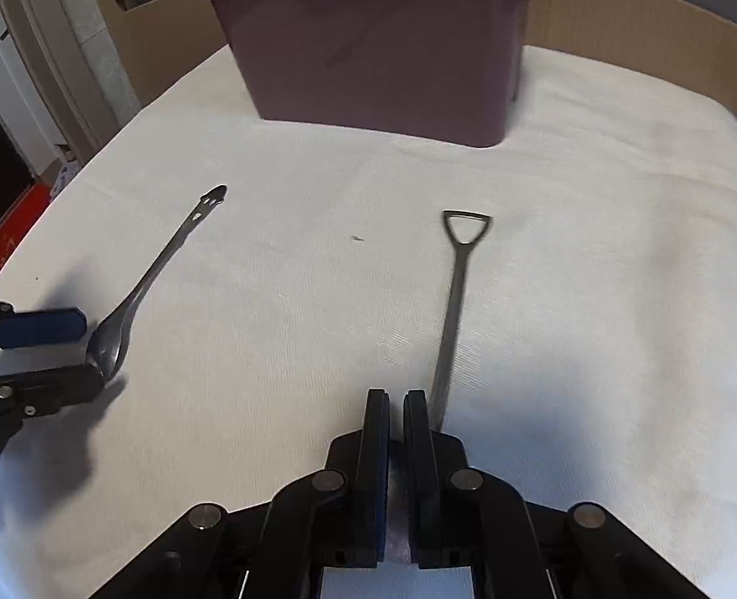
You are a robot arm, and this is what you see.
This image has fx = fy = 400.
Q1. From the camera's point of view, which is nearer: the point at [394, 212] or the point at [243, 566]?
[A] the point at [394, 212]
[B] the point at [243, 566]
A1. B

Q2. What's the range from the camera to the point at [215, 449]?
[A] 10.9 inches
[B] 5.4 inches
A2. B

Q3. How much more distant than the point at [679, 253] is the point at [189, 11]?
[A] 5.2 inches
[B] 9.9 inches
A3. B

